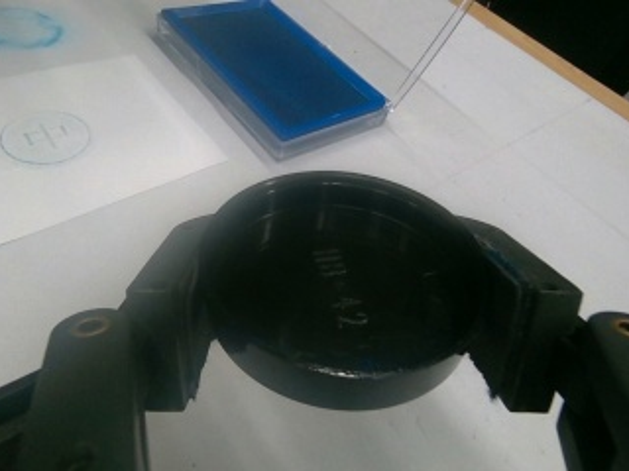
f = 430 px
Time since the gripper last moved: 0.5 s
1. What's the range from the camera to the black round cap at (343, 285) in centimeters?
around 8.4 centimetres
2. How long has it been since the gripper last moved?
It has been 0.5 s since the gripper last moved.
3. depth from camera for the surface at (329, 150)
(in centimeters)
around 24.6 centimetres
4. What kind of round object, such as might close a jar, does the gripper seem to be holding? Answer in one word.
Cap
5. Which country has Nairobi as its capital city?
Kenya
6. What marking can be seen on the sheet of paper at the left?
A faint blue circle with marks inside
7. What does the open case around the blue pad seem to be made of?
Clear plastic
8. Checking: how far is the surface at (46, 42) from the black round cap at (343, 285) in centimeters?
around 25.8 centimetres
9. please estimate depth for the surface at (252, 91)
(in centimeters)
around 23.7 centimetres
